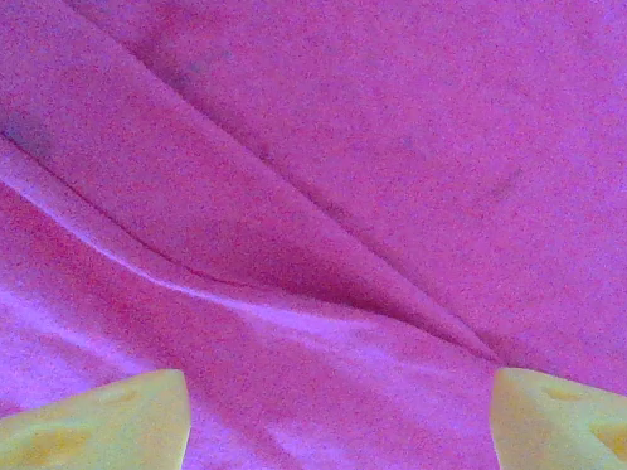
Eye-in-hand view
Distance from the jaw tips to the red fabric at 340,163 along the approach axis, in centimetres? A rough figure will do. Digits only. 8
